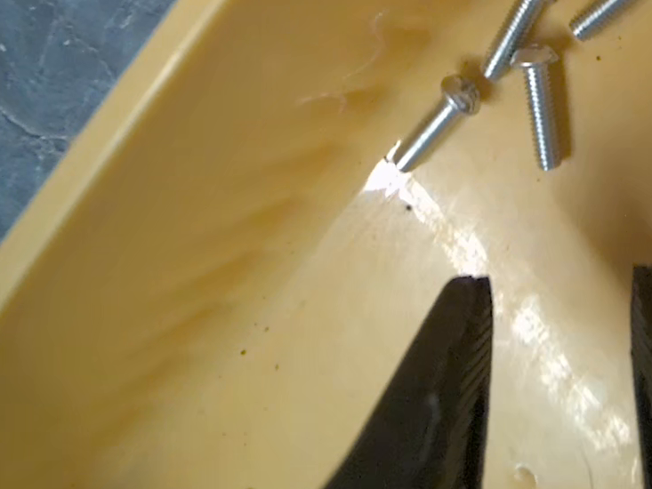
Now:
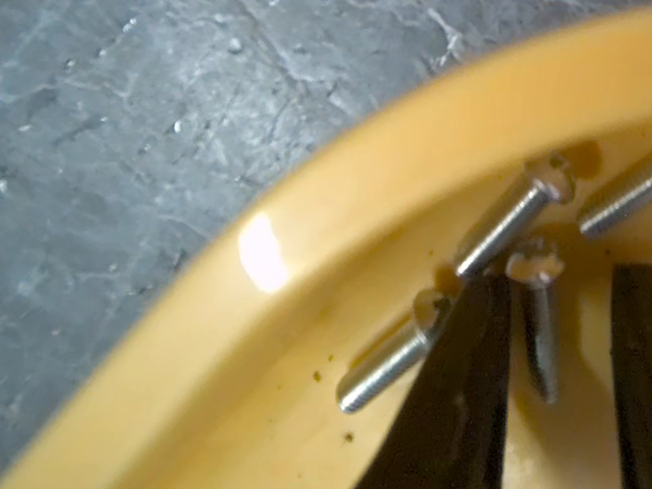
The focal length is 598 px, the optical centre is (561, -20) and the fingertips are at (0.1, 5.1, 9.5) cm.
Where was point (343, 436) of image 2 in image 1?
[403, 207]
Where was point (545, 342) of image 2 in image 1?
[543, 111]
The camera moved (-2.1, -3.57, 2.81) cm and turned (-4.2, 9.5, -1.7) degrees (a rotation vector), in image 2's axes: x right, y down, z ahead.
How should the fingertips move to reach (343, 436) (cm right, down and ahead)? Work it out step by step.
In image 1: (403, 207)
Lens distortion: small
Corrected for the turn = (403, 207) rotated by (4.2, -9.5, 1.7) degrees = (290, 164)
Shift in y = 164 - 436 = -272 px
Pixels from centre = 164 - (-20) = 184 px
Depth = (focal length × move down - pixels from centre × move ahead) / shift = (598 × (-3.57) - 184 × 2.81) / (-272) = (-2134.86 - 517.04) / (-272) = -2651.9 / (-272) = 9.7 cm
Right of the camera ≈ -3.6 cm
Down from the camera ≈ 6.9 cm
From the fingertips = (right, down, depth) - fingertips = (-3.6, 6.9, 9.7) - (0.1, 5.1, 9.5) = (-3.7, 1.8, 0.2) cm
Is that point where the fingertips would close? maybe
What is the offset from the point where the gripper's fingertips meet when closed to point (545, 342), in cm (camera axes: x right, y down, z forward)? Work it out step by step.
In image 1: (543, 111)
Lens distortion: small
Corrected for the turn = (543, 111) rotated by (4.2, -9.5, 1.7) degrees = (440, 66)
Shift in y = 66 - 342 = -276 px
Pixels from centre = 66 - (-20) = 86 px
Depth = (focal length × move down - pixels from centre × move ahead) / shift = (598 × (-3.57) - 86 × 2.81) / (-276) = (-2134.86 - 241.66) / (-276) = -2376.52 / (-276) = 8.6 cm
Right of the camera ≈ -0.2 cm
Down from the camera ≈ 4.9 cm
From the fingertips = (right, down, depth) - fingertips = (-0.2, 4.9, 8.6) - (0.1, 5.1, 9.5) = (-0.3, -0.2, -0.9) cm
Is that point where the fingertips would close? yes
